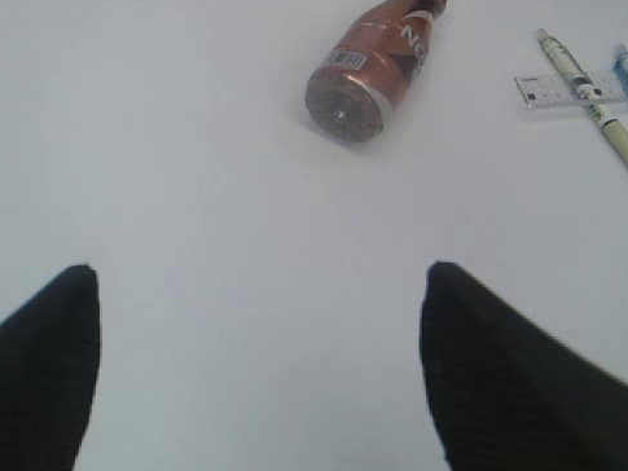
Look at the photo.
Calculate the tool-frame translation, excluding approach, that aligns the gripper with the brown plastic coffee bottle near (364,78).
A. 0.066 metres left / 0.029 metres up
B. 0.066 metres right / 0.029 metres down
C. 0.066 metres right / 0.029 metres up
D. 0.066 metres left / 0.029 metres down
B
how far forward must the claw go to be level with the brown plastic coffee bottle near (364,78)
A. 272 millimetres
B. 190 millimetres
A
